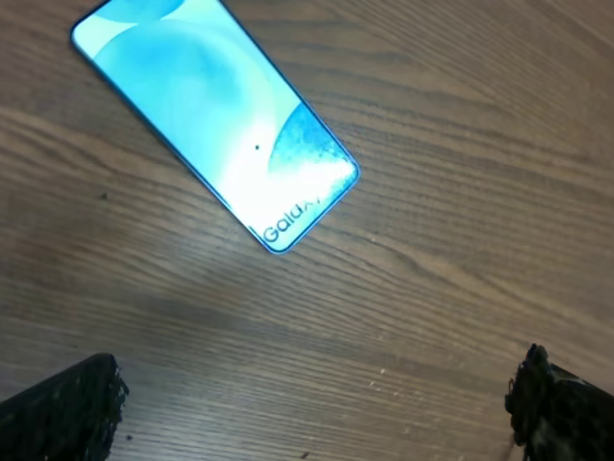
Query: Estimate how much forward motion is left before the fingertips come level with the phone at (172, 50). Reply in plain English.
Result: Something like 6.5 in.
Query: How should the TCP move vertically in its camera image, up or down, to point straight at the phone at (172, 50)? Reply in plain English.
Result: Direction: up.
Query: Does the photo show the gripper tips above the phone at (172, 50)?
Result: No.
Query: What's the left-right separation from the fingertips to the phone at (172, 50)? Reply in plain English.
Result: From here, 3.1 in left.
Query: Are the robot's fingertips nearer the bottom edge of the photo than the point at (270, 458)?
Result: No.
